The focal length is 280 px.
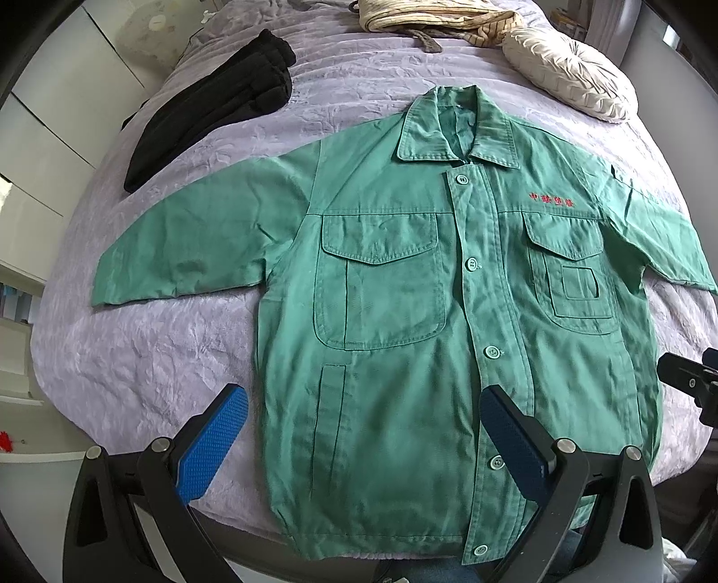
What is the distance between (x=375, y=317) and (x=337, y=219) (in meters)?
0.123

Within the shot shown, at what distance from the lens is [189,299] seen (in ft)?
0.982

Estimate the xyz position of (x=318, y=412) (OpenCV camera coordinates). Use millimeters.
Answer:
(-38, 97, 237)

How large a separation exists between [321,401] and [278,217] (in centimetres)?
22.0

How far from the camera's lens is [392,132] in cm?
34.0

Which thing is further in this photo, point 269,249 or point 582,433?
point 269,249

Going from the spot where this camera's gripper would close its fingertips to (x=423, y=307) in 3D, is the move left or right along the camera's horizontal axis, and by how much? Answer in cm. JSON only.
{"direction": "right", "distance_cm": 6.1}

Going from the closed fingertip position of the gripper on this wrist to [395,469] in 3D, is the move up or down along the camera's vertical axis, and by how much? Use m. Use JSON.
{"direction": "down", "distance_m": 0.108}

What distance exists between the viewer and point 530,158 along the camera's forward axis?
12.11 inches

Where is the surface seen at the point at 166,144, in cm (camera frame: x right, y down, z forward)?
(-40.1, -33.3, 39.4)

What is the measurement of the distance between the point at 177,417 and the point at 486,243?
0.411 m

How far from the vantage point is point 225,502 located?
0.231m

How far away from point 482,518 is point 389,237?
30.5cm

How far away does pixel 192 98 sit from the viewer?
1.241ft

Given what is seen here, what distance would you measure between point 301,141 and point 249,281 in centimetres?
23.4

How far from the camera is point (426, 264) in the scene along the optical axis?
279 mm

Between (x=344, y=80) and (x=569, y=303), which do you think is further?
(x=344, y=80)

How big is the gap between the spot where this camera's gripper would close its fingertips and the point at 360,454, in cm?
13.0

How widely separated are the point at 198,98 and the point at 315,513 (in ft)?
2.367

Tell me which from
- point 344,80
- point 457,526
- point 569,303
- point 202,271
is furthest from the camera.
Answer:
point 344,80

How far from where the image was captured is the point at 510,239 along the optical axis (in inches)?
11.06

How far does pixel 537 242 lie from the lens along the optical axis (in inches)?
10.75

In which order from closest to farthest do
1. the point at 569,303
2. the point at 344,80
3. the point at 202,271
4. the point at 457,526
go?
1. the point at 457,526
2. the point at 569,303
3. the point at 202,271
4. the point at 344,80

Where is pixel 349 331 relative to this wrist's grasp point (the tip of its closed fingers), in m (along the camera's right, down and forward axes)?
(-0.011, -0.010, 0.135)

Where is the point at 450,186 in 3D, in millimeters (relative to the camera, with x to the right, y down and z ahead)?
(109, -144, 302)

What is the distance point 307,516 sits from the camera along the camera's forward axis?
0.706ft

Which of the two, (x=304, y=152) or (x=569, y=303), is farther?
(x=304, y=152)
